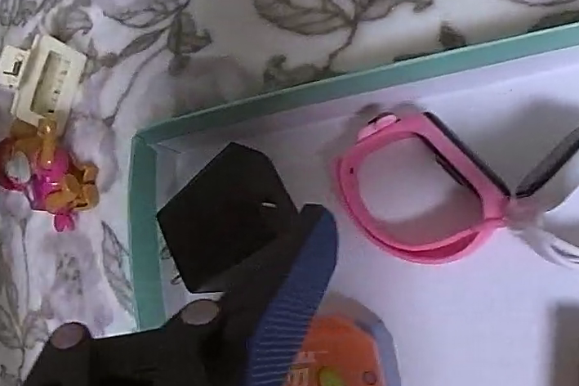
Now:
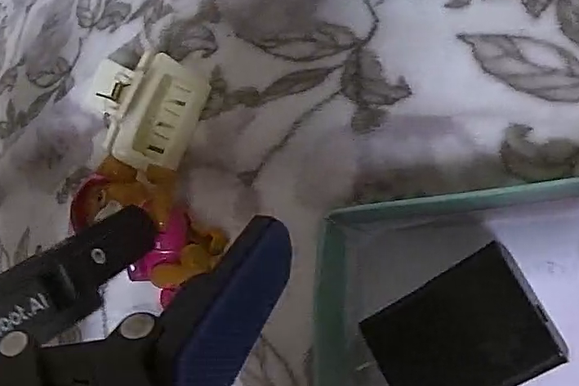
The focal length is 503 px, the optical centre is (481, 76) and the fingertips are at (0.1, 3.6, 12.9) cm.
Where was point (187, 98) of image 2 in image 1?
[68, 67]
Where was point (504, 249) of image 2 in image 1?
[250, 152]
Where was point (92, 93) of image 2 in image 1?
[1, 73]
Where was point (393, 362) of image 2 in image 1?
[172, 241]
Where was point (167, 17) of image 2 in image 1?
[56, 7]
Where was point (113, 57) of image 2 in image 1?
[21, 45]
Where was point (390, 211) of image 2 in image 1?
[170, 128]
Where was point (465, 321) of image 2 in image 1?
[211, 206]
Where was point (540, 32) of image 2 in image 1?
out of view
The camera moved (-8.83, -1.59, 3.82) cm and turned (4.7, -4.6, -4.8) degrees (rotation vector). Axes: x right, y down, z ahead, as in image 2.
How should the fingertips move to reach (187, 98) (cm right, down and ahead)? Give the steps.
Match in image 1: (68, 67)
Lens distortion: too large to triangulate
Depth by eye ≈ 20.3 cm
Right of the camera ≈ -13.5 cm
Down from the camera ≈ 1.0 cm
From the fingertips = (right, down, depth) − fingertips = (-13.5, 1.0, 20.3) − (0.1, 3.6, 12.9) = (-13.6, -2.6, 7.4) cm
Would the fingertips close on that exact spot? no
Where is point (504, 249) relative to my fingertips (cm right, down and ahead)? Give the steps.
Match in image 1: (250, 152)
Lens distortion: too large to triangulate
Depth by eye ≈ 14.1 cm
Right of the camera ≈ 0.7 cm
Down from the camera ≈ 5.1 cm
From the fingertips = (right, down, depth) − fingertips = (0.7, 5.1, 14.1) − (0.1, 3.6, 12.9) = (0.6, 1.5, 1.2) cm
Would the fingertips close on that exact spot? maybe
